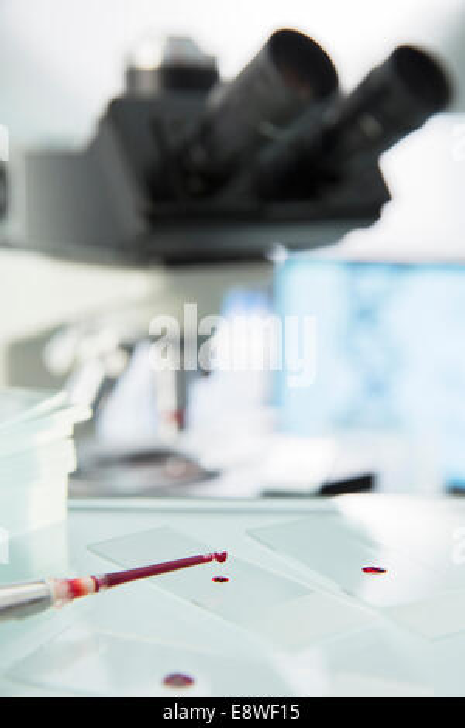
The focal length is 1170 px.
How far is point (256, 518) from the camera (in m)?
0.406
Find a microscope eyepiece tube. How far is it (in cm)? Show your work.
Location: (357, 126)
Opposite edges: (258, 189), (442, 68)
Span in pixels = sqrt((442 - 258)^2 + (189 - 68)^2) = 220 px
True span ≈ 10.0 cm
Depth = focal length * true span / span in pixels = 1170 * 10.0 / 220 = 53.2 cm
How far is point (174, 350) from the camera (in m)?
0.726
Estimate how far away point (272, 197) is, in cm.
59.2
